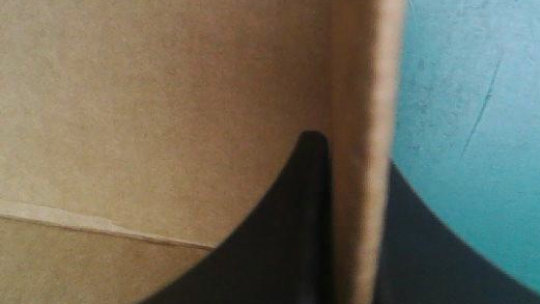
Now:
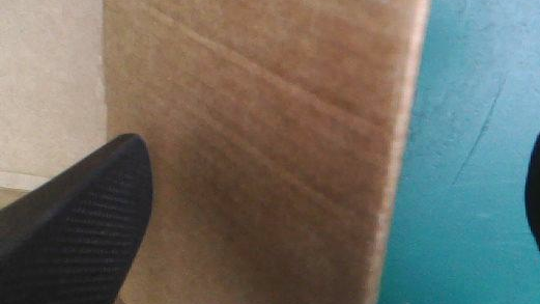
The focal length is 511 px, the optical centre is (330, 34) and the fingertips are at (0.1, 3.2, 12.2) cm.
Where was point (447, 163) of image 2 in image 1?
[456, 131]
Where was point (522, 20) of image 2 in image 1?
out of view
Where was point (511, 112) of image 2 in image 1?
[511, 80]
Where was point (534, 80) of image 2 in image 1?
[529, 49]
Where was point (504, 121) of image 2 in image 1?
[505, 89]
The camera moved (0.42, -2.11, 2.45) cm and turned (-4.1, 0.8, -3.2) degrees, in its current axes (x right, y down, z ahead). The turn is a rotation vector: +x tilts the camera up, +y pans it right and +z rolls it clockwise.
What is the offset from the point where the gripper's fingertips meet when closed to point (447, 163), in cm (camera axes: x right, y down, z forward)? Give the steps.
Same point in image 1: (456, 131)
Lens distortion: small
Corrected for the turn = (456, 131) rotated by (4.1, -0.8, 3.2) degrees = (443, 100)
Parallax in y = 100 - 163 = -63 px
Pixels from centre = 100 - 34 = 66 px
Depth = (focal length * move down - pixels from centre * move ahead) / parallax = (511 * (-2.11) - 66 * 2.45) / (-63) = (-1078.21 - 161.7) / (-63) = -1239.91 / (-63) = 19.7 cm
Right of the camera = (x - centre x) * depth / focal length = (447 - 330) * 19.7 / 511 = 4.5 cm
Down from the camera = (y - centre y) * depth / focal length = (163 - 34) * 19.7 / 511 = 5.0 cm
From the fingertips = (right, down, depth) - fingertips = (4.5, 5.0, 19.7) - (0.1, 3.2, 12.2) = (4.4, 1.8, 7.5) cm
Between the fingers? no
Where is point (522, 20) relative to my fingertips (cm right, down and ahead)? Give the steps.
Same point in image 1: out of view, so can't triangulate
Estimated depth: about 18.3 cm
Right of the camera = (x - centre x) * depth / focal length = (522 - 330) * 18.3 / 511 = 6.9 cm
Down from the camera = (y - centre y) * depth / focal length = (20 - 34) * 18.3 / 511 = -0.5 cm
From the fingertips = (right, down, depth) - fingertips = (6.9, -0.5, 18.3) - (0.1, 3.2, 12.2) = (6.8, -3.7, 6.1) cm
Between the fingers? no
